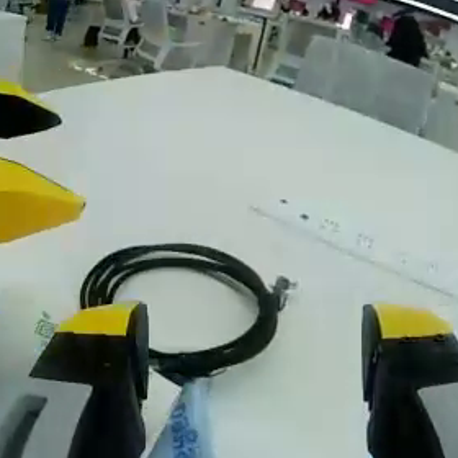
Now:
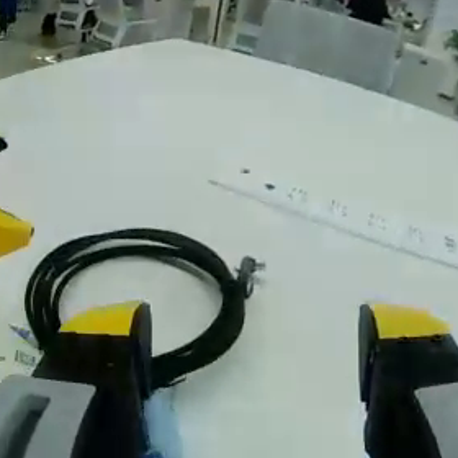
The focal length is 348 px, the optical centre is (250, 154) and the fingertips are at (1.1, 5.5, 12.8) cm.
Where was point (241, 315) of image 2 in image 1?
[274, 325]
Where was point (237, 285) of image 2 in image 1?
[272, 299]
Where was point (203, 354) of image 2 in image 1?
[239, 353]
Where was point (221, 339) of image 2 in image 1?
[256, 343]
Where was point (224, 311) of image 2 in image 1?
[260, 320]
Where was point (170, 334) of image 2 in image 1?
[209, 336]
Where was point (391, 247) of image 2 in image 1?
[410, 279]
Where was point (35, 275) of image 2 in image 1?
[91, 275]
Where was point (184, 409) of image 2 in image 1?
[218, 399]
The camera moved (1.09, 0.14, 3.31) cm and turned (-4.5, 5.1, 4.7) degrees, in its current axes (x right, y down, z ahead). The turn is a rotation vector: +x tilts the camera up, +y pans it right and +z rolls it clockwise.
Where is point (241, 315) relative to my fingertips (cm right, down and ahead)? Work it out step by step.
Match in image 1: (274, 325)
Lens distortion: too large to triangulate
Estimated depth ≈ 18.2 cm
Right of the camera ≈ -0.5 cm
Down from the camera ≈ 9.1 cm
From the fingertips = (right, down, depth) - fingertips = (-0.5, 9.1, 18.2) - (1.1, 5.5, 12.8) = (-1.6, 3.6, 5.4) cm
Between the fingers? no
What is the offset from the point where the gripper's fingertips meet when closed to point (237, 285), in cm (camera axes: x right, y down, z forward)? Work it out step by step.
Match in image 1: (272, 299)
Lens distortion: too large to triangulate
Estimated depth ≈ 20.6 cm
Right of the camera ≈ -0.8 cm
Down from the camera ≈ 8.1 cm
From the fingertips = (right, down, depth) - fingertips = (-0.8, 8.1, 20.6) - (1.1, 5.5, 12.8) = (-1.9, 2.6, 7.8) cm
Between the fingers? no
